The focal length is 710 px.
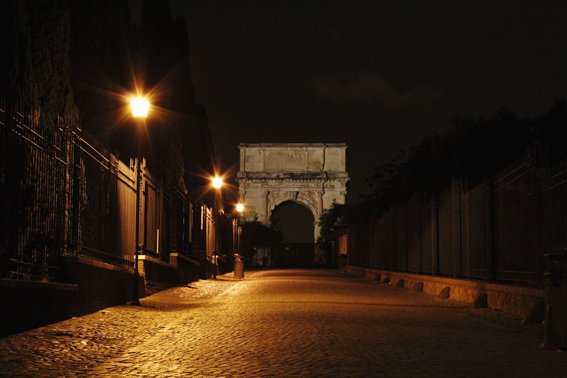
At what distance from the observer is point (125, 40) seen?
1755 centimetres

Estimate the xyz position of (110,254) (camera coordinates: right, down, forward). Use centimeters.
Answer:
(-288, 109, 1178)

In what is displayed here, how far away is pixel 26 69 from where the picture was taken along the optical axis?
9211mm

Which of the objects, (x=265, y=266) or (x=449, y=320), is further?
(x=265, y=266)

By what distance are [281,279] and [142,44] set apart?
1237 centimetres

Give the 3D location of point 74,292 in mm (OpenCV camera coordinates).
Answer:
(-2663, 1313, 9008)

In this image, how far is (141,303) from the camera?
40.2ft

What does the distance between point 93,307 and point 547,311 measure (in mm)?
6069

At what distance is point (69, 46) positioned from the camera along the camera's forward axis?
10656 mm

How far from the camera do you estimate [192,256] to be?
23.0 m

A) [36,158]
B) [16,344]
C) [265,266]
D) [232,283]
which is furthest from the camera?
[265,266]

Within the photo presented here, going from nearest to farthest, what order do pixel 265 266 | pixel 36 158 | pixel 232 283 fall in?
pixel 36 158 → pixel 232 283 → pixel 265 266

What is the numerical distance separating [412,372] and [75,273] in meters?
5.19

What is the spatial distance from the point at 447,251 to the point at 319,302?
11.9ft

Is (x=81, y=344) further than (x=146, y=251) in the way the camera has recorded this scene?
No

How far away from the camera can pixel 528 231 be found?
998 cm

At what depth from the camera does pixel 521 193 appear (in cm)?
1039

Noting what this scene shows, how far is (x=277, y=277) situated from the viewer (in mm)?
29297

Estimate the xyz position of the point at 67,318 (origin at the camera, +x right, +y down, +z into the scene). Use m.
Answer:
(-2.67, 1.60, 8.73)

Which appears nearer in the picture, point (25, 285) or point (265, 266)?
point (25, 285)

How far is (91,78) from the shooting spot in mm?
13930

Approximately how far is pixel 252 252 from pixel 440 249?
55257 mm

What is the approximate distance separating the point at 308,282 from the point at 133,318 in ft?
42.8
